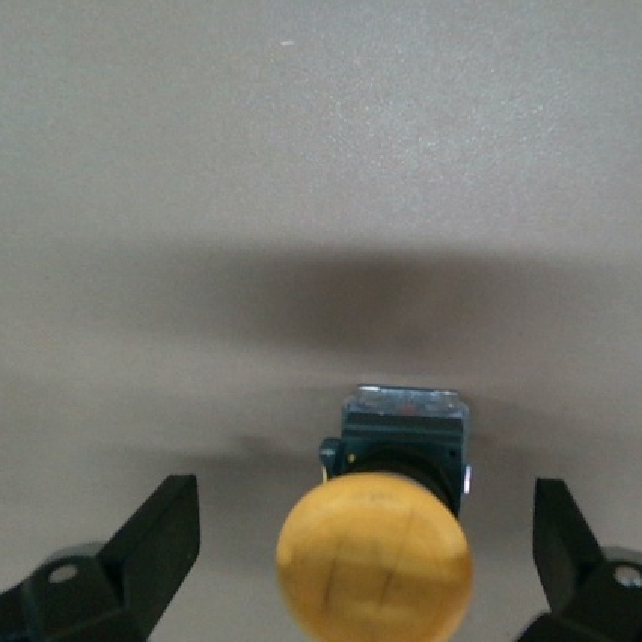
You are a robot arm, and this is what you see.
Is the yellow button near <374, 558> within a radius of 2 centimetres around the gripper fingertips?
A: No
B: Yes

A

